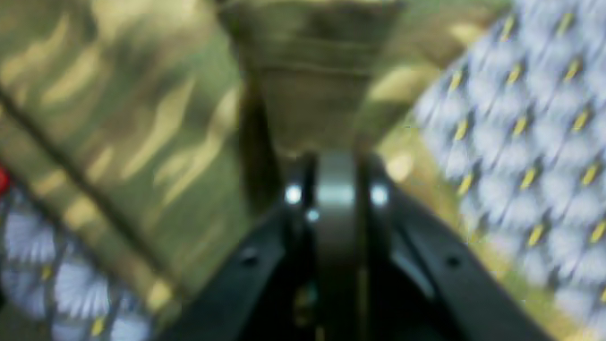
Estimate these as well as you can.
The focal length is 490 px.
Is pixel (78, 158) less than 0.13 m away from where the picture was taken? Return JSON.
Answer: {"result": false}
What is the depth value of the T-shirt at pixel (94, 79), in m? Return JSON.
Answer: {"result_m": 0.253}
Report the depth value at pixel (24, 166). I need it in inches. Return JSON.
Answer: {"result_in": 9.8}
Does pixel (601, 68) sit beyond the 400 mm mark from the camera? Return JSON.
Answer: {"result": false}
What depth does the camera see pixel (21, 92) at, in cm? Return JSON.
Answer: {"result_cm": 25.8}
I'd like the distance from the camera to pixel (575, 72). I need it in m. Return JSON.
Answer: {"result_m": 0.230}
